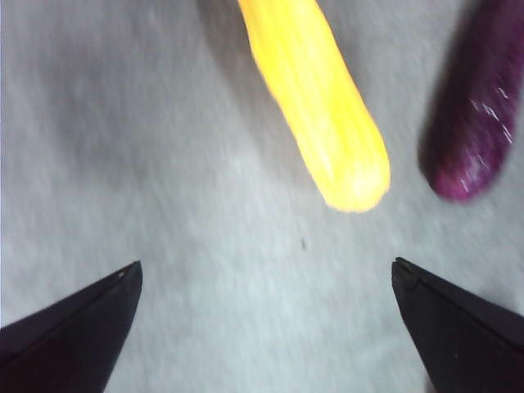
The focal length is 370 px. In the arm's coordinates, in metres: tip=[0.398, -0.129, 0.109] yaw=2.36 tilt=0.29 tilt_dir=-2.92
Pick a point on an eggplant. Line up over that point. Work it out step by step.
Eggplant: pixel (479, 123)
Spot straight below the gripper: (243, 223)
Gap right in the image ≈ 0.132 m
Gap up in the image ≈ 0.057 m
Image right, in the arm's axes = (cos(yaw), sin(yaw)) = (cos(2.36), sin(2.36)) = (-0.710, 0.704)
Image up, in the arm's axes = (-sin(yaw), cos(yaw)) = (-0.704, -0.710)
Move = gap right * image right + gap up * image up = 0.132 * (-0.710, 0.704) + 0.057 * (-0.704, -0.710) = (-0.134, 0.052) m
New position = tip + move = (0.398, -0.129) + (-0.134, 0.052) = (0.264, -0.077) m
Length of the move = sqrt((-0.134)^2 + 0.052^2) = 0.144 m
Lined up to begin with (within 0.02 m)? 0.144 >= 0.02, so no
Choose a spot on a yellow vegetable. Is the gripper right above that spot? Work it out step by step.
Yellow vegetable: pixel (318, 106)
Spot straight below the gripper: (243, 223)
Gap right in the image ≈ 0.037 m
Gap up in the image ≈ 0.066 m
Image right, in the arm's axes = (cos(yaw), sin(yaw)) = (cos(2.36), sin(2.36)) = (-0.710, 0.704)
Image up, in the arm's axes = (-sin(yaw), cos(yaw)) = (-0.704, -0.710)
Move = gap right * image right + gap up * image up = 0.037 * (-0.710, 0.704) + 0.066 * (-0.704, -0.710) = (-0.073, -0.021) m
New position = tip + move = (0.398, -0.129) + (-0.073, -0.021) = (0.325, -0.150) m
Length of the move = sqrt((-0.073)^2 + (-0.021)^2) = 0.076 m
Lined up (within 0.02 m)? 0.076 >= 0.02, so no
